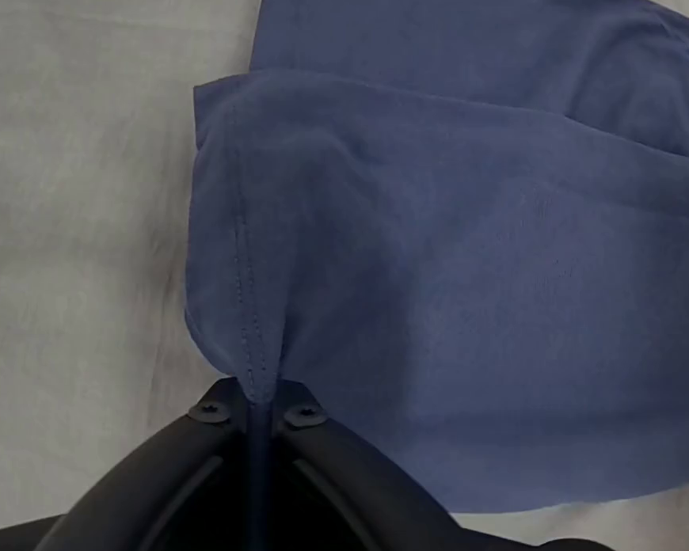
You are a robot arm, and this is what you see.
Point (617,75) has a depth from the camera of 227 mm.
From point (304,268) to point (74,197) it is 98 mm.
Of point (135,33) and point (304,268), the more distant from the viewpoint is point (135,33).
